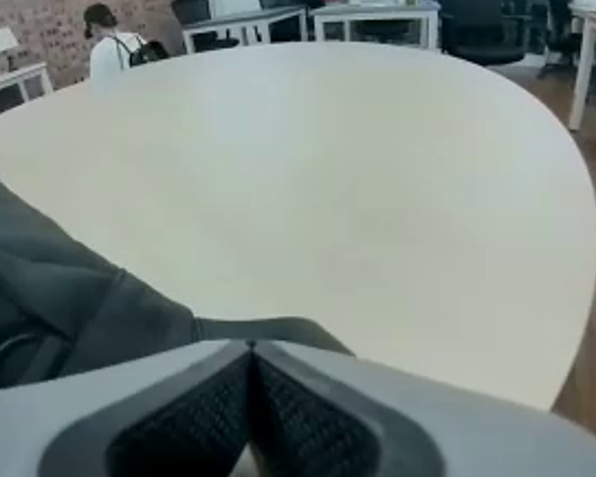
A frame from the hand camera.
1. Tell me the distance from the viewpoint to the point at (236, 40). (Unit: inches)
Roughly 132.2 in from the viewpoint.
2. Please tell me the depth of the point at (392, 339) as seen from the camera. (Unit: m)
Looks like 0.138 m.
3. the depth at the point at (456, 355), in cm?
I'd say 12.9 cm.
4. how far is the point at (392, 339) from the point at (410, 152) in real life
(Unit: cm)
16.9 cm or so.
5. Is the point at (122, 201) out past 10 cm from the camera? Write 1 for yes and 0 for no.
1
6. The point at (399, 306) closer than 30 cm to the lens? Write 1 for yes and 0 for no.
1
